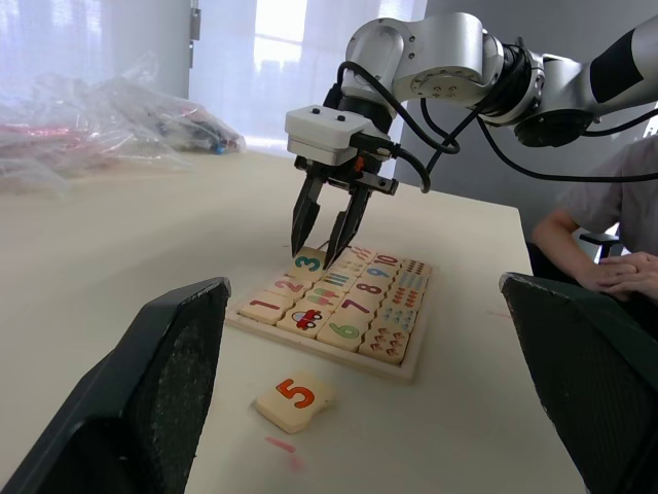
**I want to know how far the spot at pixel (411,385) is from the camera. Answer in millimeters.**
234 mm

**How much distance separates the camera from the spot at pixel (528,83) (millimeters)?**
353 mm

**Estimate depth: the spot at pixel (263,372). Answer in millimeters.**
225 mm

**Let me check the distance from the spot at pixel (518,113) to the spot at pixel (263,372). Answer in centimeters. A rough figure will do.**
32 cm

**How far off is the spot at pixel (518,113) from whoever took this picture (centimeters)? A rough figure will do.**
37 cm

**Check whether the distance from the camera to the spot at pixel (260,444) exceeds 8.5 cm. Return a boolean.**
True

